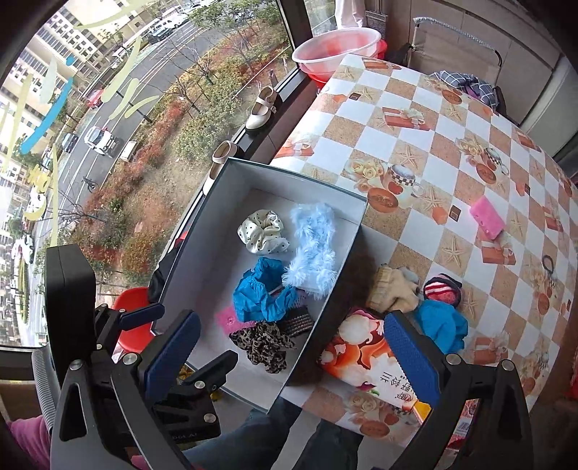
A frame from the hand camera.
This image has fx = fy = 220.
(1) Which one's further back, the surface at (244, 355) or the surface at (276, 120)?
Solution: The surface at (276, 120)
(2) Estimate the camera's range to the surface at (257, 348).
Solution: Roughly 27.9cm
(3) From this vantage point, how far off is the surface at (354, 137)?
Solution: Roughly 36.7cm
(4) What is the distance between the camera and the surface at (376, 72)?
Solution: Roughly 38.3cm
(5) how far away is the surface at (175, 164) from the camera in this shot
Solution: Roughly 122.6cm
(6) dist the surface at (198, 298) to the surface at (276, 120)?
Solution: Roughly 87.8cm
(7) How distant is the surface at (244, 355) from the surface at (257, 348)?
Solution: Roughly 6.5cm
